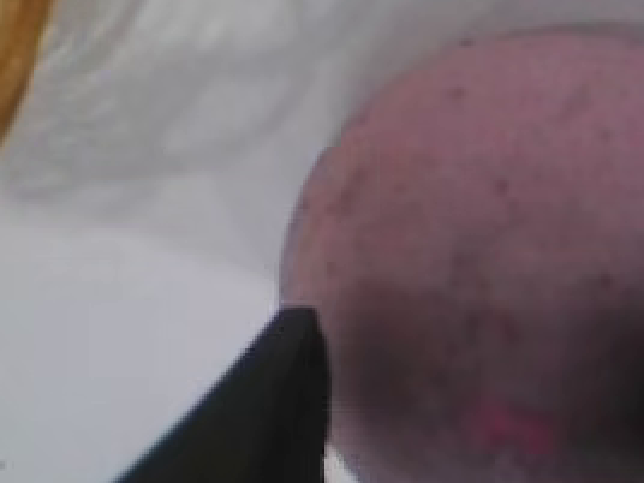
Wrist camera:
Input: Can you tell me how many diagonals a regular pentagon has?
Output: A regular pentagon has five diagonals.
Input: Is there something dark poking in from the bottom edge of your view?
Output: Yes, there is.
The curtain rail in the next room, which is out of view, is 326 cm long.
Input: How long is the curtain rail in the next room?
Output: The curtain rail in the next room is 326 cm long.
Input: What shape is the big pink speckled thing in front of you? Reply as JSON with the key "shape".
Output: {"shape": "rounded"}
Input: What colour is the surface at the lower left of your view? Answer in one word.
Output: White
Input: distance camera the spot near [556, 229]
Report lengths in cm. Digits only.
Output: 12.3
